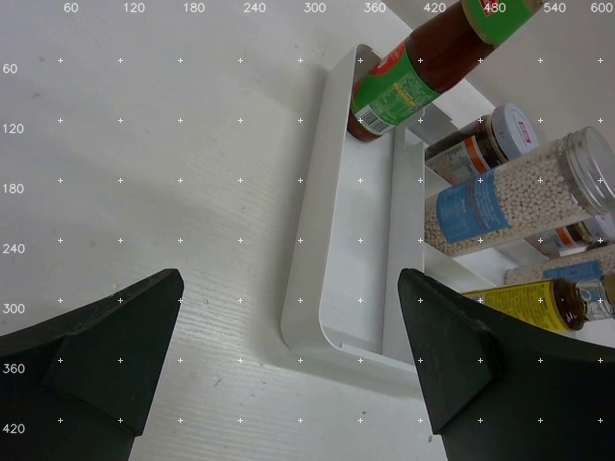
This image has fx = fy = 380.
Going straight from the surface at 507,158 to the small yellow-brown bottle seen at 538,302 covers 13.0cm.
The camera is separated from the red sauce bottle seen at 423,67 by 27.5cm.
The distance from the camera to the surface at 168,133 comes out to 23.9cm.
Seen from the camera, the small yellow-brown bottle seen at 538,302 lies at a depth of 25.7cm.
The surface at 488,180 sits 27.8cm from the camera.
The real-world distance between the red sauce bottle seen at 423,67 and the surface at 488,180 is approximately 9.6cm.
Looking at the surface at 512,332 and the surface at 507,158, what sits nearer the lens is the surface at 512,332.
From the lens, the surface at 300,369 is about 24.0cm away.
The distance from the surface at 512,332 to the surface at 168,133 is 22.3cm.
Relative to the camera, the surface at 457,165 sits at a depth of 34.8cm.
